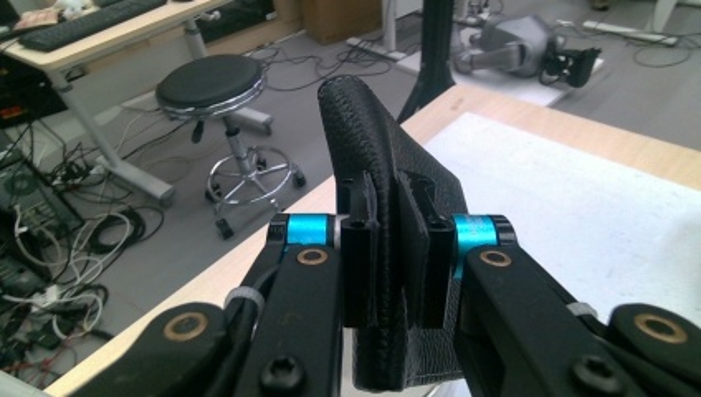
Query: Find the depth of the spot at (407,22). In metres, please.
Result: 2.535
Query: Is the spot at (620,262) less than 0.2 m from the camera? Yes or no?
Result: No
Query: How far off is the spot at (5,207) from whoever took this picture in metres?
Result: 1.192
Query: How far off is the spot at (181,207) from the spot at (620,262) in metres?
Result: 1.406
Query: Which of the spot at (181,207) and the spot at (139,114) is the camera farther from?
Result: spot at (139,114)
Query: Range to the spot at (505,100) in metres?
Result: 0.621
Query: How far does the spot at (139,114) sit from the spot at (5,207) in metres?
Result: 0.914
